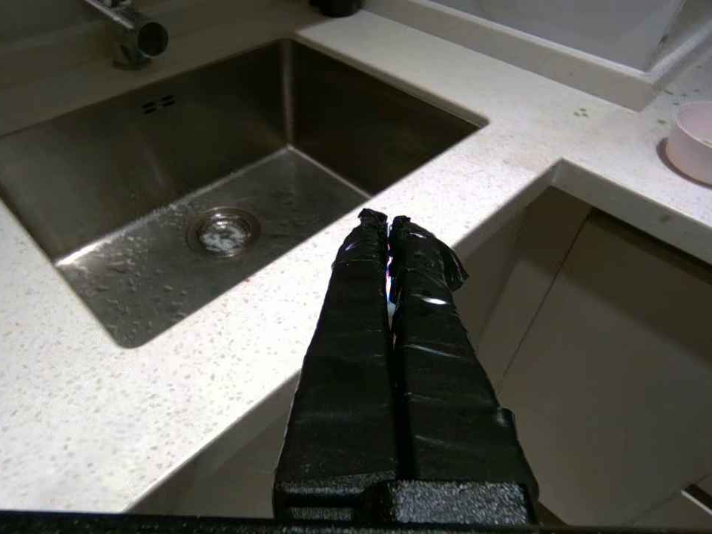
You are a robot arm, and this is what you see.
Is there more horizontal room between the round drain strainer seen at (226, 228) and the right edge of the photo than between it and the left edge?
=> yes
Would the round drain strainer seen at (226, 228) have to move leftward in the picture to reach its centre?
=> no
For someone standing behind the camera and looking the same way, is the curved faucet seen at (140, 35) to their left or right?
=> left
